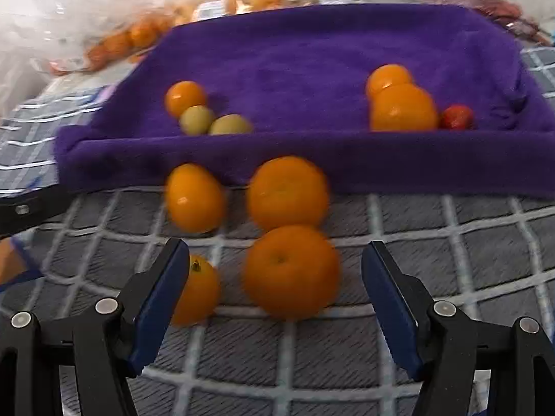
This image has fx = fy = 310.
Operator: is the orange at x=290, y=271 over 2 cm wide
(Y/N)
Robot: Y
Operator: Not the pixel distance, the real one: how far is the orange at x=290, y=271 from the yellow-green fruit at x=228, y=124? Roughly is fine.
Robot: 11 cm
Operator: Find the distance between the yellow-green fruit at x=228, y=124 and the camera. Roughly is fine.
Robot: 19 cm
